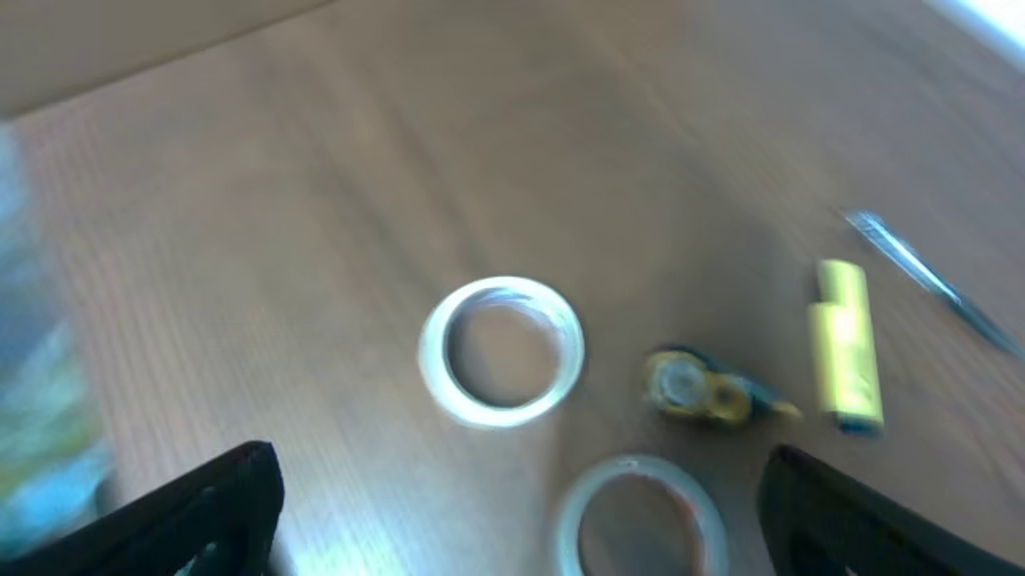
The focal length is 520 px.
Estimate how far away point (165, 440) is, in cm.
30.7
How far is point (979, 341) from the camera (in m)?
0.352
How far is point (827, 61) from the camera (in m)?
0.456
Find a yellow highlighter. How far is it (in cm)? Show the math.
Pixel: (841, 320)
Edges: (833, 259), (854, 432)
Apparent size = √((854 − 833)² + (432 − 259)²) = 174 px
Real size ≈ 11.6 cm
Depth = focal length × real size ÷ apparent size = 520 × 11.6 ÷ 174 = 34.7 cm
